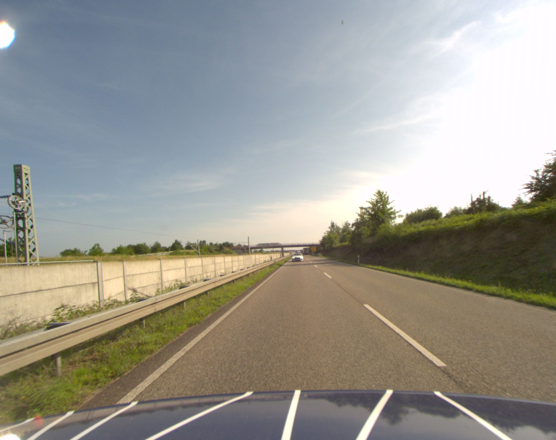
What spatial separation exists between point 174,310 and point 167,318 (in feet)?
2.38

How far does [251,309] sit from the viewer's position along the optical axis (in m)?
8.00

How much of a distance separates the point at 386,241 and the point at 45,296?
28023 millimetres

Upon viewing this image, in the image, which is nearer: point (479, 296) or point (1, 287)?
point (479, 296)

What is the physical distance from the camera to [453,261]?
1558cm

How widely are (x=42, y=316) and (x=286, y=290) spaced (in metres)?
9.53

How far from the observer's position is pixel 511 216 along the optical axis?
14.3 meters

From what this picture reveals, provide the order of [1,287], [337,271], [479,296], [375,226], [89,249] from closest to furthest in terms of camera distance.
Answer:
1. [479,296]
2. [1,287]
3. [337,271]
4. [375,226]
5. [89,249]

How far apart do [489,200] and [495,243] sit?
1704 inches

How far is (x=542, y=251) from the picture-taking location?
1048cm

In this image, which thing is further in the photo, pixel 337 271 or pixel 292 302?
pixel 337 271

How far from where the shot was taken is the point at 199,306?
850 cm

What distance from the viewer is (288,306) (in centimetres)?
822

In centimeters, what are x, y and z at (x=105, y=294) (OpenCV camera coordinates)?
(-896, 398, 1457)

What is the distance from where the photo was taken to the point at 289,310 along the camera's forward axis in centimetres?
760

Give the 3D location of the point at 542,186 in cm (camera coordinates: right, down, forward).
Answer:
(2963, -374, 2883)

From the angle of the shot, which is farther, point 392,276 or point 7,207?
point 392,276

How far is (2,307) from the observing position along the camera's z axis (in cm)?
956

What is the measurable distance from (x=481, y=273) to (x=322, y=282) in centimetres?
765

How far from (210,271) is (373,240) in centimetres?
2232

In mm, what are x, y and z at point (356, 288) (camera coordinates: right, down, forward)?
(3374, 2908, 11019)

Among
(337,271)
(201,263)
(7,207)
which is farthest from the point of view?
(201,263)

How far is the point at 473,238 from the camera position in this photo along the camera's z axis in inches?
655
